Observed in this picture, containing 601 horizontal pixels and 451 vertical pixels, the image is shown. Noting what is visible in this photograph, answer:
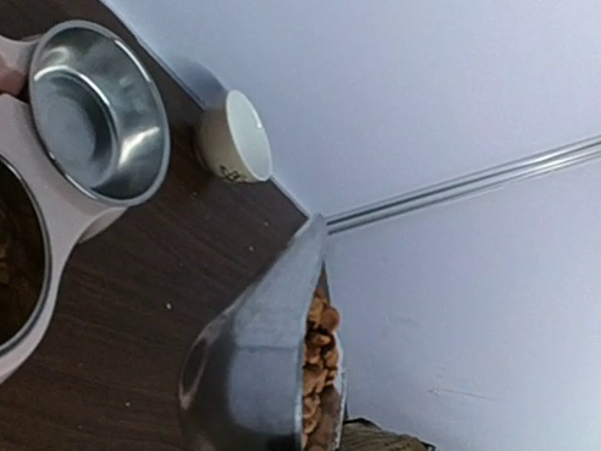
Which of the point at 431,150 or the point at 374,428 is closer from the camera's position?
the point at 374,428

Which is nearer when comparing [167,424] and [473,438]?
[167,424]

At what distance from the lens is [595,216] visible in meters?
0.845

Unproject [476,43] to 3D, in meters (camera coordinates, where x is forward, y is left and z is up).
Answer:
(0.630, -0.251, 0.259)

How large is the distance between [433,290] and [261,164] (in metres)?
0.492

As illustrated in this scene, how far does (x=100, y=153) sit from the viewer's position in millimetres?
354

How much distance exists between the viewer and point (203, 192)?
0.565 m

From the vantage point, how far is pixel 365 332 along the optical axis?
3.095ft

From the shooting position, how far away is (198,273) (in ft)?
1.649

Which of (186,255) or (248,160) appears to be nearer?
(186,255)

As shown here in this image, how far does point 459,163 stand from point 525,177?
6.27 inches

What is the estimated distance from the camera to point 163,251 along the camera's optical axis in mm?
451

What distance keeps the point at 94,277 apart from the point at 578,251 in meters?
0.852

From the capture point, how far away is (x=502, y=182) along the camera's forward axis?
3.107ft

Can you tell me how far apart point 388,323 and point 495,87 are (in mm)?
488

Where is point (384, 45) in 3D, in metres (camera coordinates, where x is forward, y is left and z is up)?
(0.614, -0.112, 0.241)

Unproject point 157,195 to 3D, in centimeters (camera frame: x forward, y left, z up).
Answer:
(46.7, 14.2, 3.0)

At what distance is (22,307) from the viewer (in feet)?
0.746

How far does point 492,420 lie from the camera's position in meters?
0.788

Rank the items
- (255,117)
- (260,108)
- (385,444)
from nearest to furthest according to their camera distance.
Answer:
(385,444) → (255,117) → (260,108)

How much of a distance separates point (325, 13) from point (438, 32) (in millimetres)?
165

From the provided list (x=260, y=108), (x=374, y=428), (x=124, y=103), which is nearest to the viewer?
(x=124, y=103)

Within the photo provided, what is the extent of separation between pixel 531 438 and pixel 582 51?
0.669 meters
